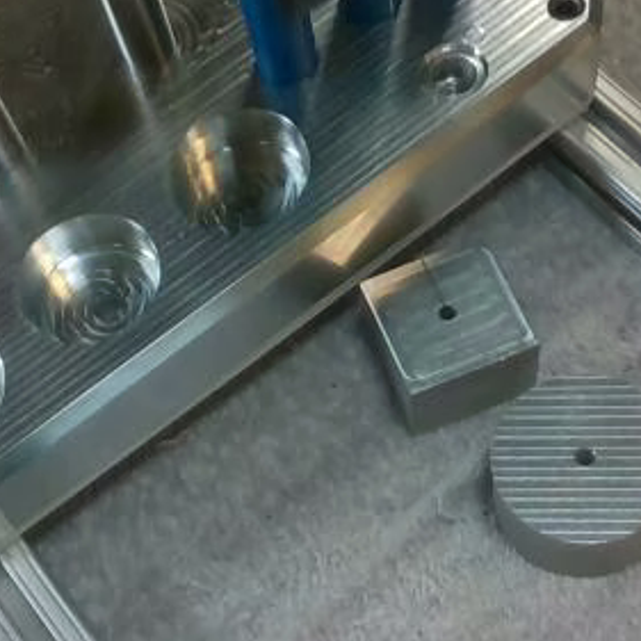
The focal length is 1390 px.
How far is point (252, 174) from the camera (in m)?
0.39
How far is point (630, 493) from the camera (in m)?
0.36
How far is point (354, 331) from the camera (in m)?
0.43
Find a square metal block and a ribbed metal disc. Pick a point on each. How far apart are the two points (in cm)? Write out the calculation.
Square metal block: at (459, 347), depth ~ 38.9 cm
Ribbed metal disc: at (587, 452), depth ~ 37.3 cm
Offset across the image ~ 4.3 cm
Depth offset = 38.9 - 37.3 = 1.6 cm
Total distance = sqrt(offset across the image**2 + depth offset**2) = sqrt(4.3**2 + 1.6**2) = 4.6 cm
